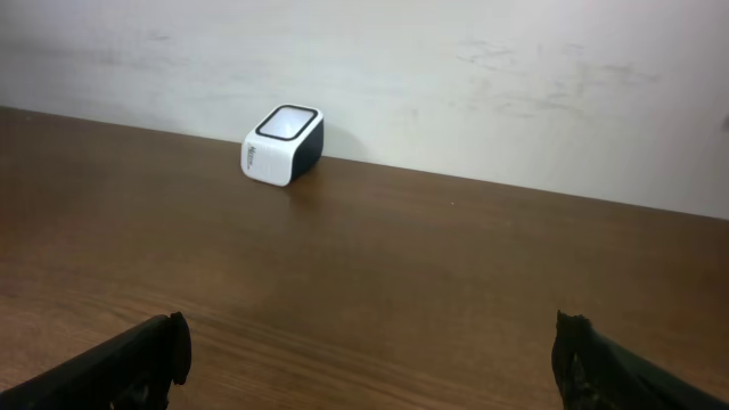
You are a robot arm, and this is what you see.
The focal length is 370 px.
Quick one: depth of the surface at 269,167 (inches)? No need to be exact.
That's 21in.
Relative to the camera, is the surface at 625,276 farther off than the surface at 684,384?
yes
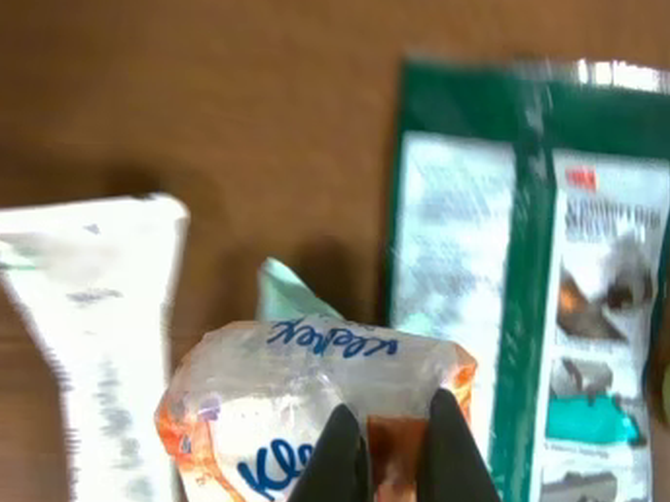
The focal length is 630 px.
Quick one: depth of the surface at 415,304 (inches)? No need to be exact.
That's 12in.
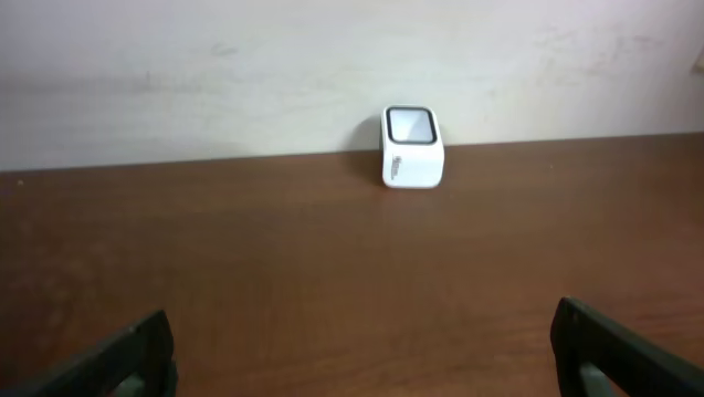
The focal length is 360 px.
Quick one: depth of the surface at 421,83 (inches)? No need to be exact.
That's 24in.
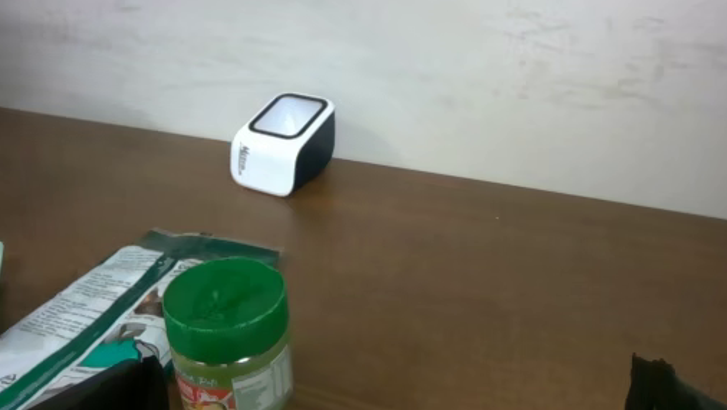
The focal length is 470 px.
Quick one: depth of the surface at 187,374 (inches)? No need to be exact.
That's 10in.
